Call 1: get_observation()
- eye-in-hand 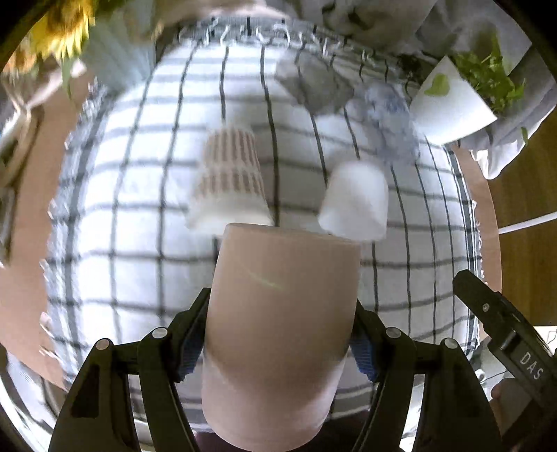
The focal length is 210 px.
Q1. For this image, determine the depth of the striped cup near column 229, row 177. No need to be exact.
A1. 154 mm from the camera.

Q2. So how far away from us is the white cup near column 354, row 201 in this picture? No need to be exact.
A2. About 175 mm.

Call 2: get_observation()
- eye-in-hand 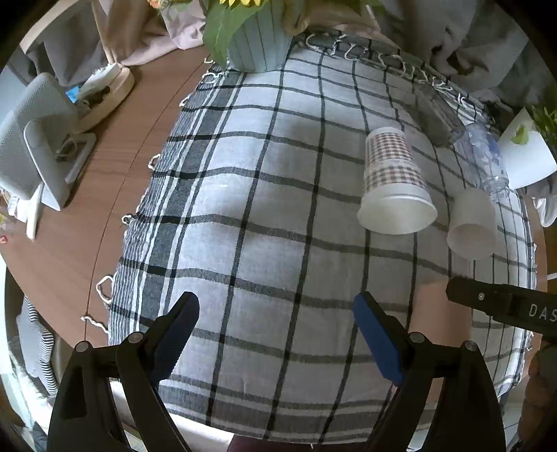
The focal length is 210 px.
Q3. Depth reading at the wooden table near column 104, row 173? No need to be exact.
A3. It's roughly 225 mm from the lens.

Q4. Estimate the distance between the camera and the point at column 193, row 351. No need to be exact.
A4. 169 mm, roughly.

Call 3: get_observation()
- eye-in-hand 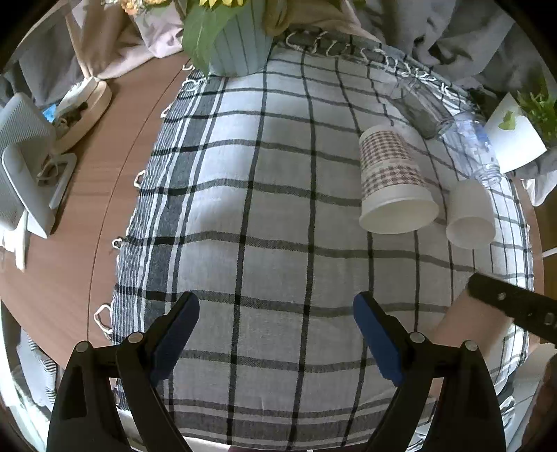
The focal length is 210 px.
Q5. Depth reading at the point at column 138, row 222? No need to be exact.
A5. Close to 192 mm.

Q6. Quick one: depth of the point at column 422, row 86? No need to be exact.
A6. I'd say 215 mm.

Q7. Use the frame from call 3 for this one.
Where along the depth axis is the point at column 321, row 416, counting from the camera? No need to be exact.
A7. 148 mm.

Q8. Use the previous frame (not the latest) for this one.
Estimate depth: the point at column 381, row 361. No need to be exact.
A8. Approximately 69 mm.

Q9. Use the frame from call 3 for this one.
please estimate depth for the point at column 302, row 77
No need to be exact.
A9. I'd say 267 mm.

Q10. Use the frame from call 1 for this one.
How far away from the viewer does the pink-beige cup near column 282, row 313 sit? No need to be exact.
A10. 72 mm.

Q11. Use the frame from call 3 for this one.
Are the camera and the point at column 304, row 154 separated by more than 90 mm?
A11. Yes.

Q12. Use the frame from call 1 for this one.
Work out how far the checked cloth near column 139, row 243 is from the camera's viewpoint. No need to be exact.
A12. 193 mm from the camera.

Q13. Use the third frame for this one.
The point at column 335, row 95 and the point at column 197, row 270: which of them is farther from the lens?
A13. I'd go with the point at column 335, row 95.

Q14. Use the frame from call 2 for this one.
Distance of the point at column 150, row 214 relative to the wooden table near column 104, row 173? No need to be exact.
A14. Looks like 130 mm.

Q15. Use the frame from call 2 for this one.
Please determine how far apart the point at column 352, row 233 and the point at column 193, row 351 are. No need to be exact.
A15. It's about 192 mm.

